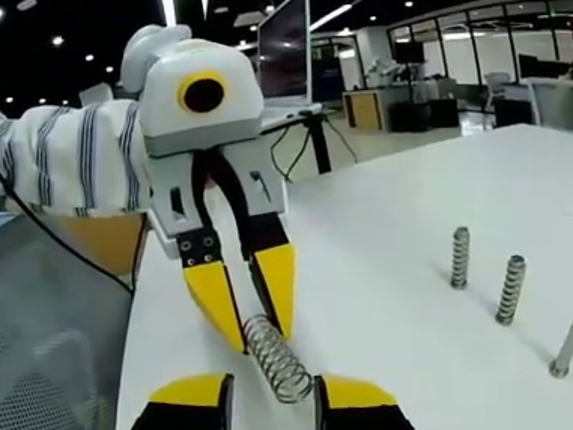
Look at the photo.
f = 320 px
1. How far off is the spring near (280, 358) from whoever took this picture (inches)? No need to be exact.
I'd estimate 5 inches.
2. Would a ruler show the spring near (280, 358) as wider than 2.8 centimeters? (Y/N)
N
